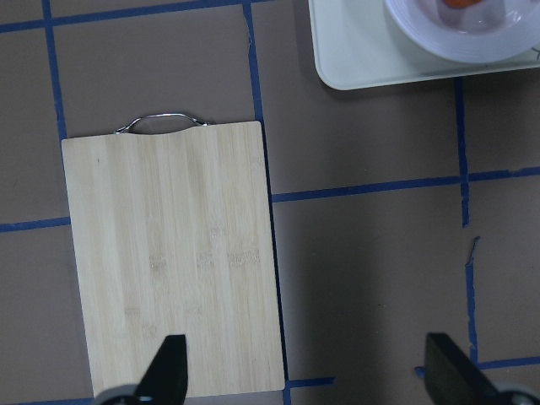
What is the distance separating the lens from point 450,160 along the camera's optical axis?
1.546 feet

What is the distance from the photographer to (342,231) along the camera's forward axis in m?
0.49

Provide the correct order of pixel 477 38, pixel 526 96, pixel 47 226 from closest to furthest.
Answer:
pixel 477 38, pixel 526 96, pixel 47 226

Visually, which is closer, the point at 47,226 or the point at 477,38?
the point at 477,38

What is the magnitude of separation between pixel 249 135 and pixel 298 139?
0.193ft

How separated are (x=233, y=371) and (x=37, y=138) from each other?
37.9 centimetres

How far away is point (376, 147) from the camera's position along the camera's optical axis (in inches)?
18.63

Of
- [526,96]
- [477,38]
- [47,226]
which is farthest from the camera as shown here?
[47,226]

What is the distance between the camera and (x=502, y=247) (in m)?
0.49

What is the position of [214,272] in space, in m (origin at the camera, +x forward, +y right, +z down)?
(0.491, -0.077, 0.088)

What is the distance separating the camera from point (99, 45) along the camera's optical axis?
0.46 meters

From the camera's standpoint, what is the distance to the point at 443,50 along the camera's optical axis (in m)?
0.42

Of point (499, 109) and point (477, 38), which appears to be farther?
point (499, 109)

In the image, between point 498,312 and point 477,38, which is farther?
point 498,312

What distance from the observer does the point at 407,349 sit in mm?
511

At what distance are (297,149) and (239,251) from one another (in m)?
0.14

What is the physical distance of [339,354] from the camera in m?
0.51

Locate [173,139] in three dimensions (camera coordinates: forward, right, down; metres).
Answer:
(0.472, -0.124, -0.074)

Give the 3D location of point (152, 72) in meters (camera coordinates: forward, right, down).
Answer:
(0.466, -0.147, -0.153)

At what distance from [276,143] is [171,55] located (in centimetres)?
16.0

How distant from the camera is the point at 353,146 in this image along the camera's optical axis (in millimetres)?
474

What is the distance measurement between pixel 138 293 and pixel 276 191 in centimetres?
21.5

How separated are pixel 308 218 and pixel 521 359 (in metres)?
0.34
